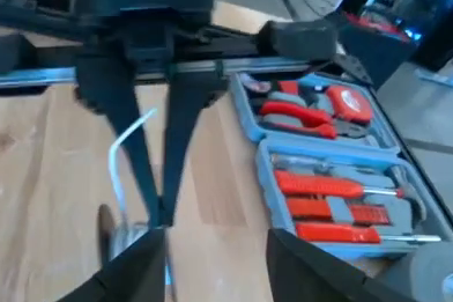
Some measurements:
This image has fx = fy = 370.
[INFO] fingertips to the grey tool case at (336,153) (mm): 332
